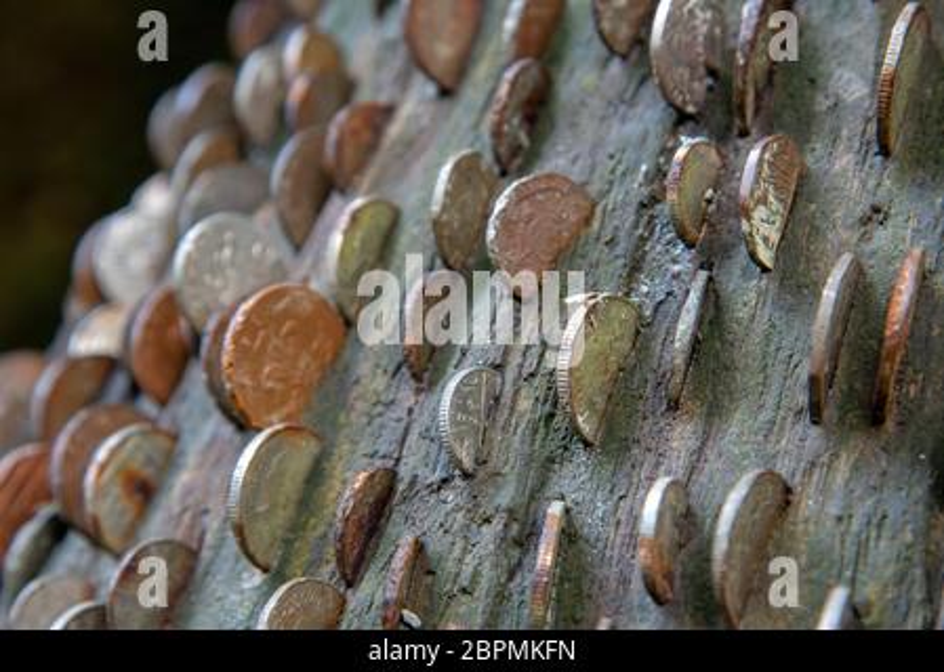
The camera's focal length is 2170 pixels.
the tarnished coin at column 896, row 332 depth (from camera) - 30.3 cm
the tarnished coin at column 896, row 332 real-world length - 2.5 cm
